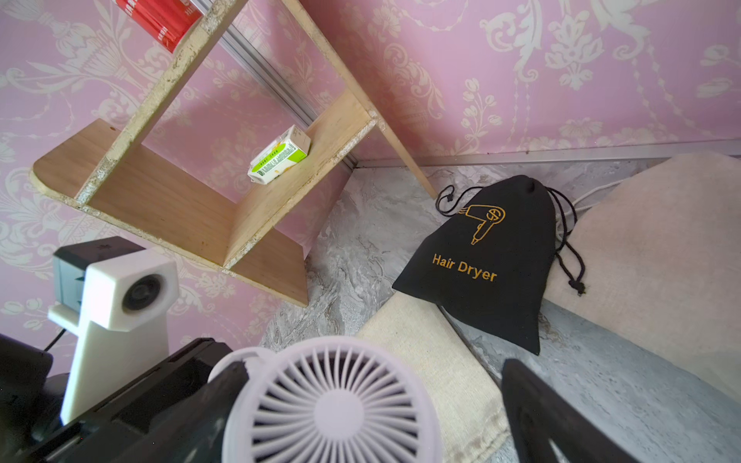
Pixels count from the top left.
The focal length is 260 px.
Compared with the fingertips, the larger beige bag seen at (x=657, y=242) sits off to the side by twenty-seven centimetres right.
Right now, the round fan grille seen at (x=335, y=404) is two centimetres from the gripper tips.
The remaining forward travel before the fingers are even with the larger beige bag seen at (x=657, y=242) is fifteen centimetres.
